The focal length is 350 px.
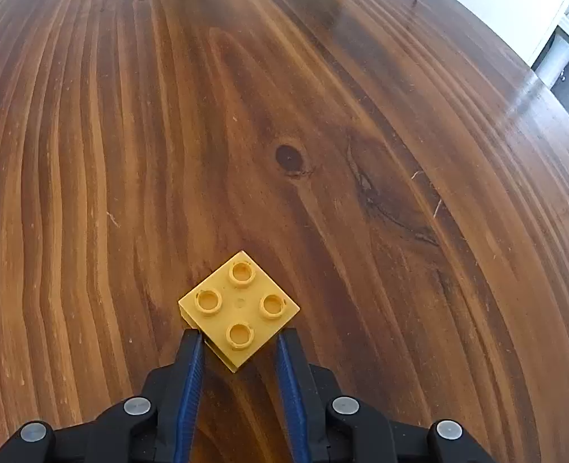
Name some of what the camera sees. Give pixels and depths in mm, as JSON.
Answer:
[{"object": "wooden table", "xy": [73, 156], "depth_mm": 156}, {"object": "yellow four-stud brick", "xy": [240, 303], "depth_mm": 117}]

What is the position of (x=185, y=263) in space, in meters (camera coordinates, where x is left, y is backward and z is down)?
(0.041, -0.141, 0.013)

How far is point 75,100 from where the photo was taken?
0.176m

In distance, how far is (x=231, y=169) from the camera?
0.169 metres

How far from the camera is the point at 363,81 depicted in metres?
0.231

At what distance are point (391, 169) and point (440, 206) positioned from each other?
0.035 metres

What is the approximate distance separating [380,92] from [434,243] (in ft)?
0.387

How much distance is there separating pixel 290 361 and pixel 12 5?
0.449m

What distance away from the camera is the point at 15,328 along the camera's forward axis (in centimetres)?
11.0

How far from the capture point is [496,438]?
128 millimetres

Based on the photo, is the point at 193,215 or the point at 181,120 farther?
the point at 181,120

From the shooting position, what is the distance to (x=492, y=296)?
0.166 meters

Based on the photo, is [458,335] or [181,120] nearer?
[458,335]

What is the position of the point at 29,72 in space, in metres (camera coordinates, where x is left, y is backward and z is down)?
(0.181, -0.184, -0.122)

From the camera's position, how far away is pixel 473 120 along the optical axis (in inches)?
9.56

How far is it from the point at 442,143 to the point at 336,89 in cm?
8.1

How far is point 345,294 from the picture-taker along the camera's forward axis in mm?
149

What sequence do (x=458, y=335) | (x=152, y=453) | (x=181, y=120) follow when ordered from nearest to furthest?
(x=152, y=453)
(x=458, y=335)
(x=181, y=120)
